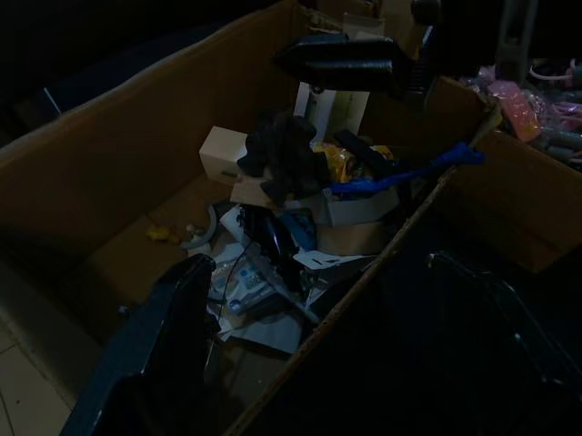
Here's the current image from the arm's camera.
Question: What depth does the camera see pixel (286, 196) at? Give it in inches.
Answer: It's roughly 17.1 in from the lens.

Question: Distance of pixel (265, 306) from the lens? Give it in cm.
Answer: It's about 43.8 cm away.

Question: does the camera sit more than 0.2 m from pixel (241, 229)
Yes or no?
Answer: yes

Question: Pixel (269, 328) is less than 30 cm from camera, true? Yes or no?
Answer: no

